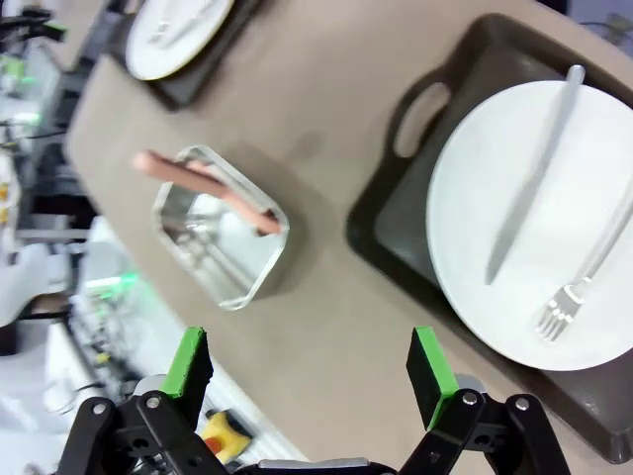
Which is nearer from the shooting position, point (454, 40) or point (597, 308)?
point (597, 308)

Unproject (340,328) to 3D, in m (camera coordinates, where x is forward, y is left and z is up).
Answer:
(0.376, -0.025, -0.089)

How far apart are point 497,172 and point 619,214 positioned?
0.124 meters

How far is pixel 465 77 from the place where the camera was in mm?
312

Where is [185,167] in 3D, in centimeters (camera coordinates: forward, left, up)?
(31.3, 12.3, 7.2)

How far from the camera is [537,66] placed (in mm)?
279

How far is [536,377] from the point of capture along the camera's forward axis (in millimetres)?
273

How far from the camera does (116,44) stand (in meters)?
0.612

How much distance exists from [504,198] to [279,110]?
10.90 inches

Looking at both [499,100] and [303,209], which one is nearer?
[499,100]

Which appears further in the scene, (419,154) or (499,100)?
(419,154)

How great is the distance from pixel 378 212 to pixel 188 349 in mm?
267

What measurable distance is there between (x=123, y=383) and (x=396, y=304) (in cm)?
73.8

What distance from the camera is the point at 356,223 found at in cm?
34.7

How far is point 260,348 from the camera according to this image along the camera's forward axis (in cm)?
42.5

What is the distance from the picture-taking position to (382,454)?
35.1cm

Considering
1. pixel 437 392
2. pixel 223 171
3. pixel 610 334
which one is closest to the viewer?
pixel 437 392

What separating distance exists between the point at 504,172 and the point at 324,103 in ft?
0.694

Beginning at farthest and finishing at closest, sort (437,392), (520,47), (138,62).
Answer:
1. (138,62)
2. (520,47)
3. (437,392)

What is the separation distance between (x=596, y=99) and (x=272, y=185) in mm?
363

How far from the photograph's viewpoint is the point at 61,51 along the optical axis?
4.153ft

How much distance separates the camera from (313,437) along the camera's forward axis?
15.41 inches

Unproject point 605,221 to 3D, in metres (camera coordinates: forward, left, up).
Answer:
(0.243, -0.254, 0.021)
